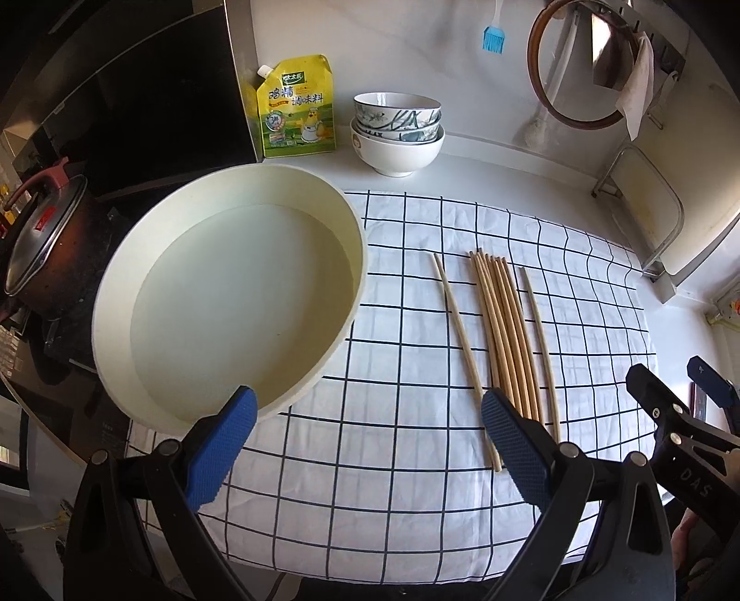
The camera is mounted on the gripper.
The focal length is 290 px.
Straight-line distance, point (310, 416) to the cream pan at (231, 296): 5.5 in.
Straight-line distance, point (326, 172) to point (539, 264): 13.2 in.
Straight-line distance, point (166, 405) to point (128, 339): 3.9 in.
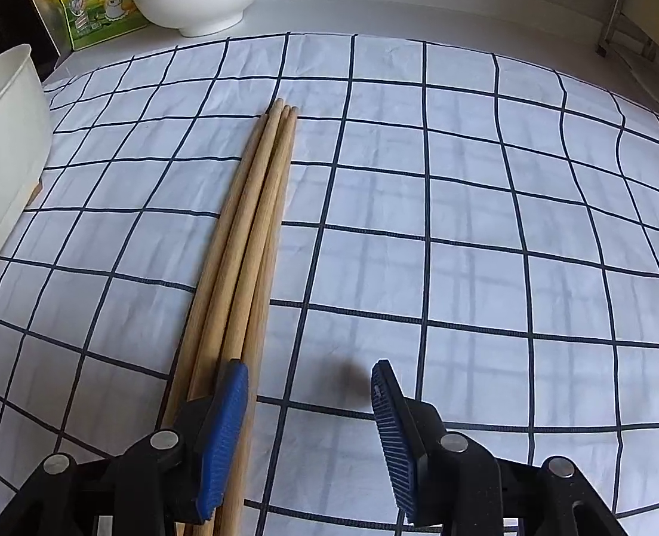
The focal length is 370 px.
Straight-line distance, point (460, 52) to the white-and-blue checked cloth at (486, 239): 5.2 in.
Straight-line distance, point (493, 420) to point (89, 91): 14.3 in.
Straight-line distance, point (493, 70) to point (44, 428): 12.2 in.
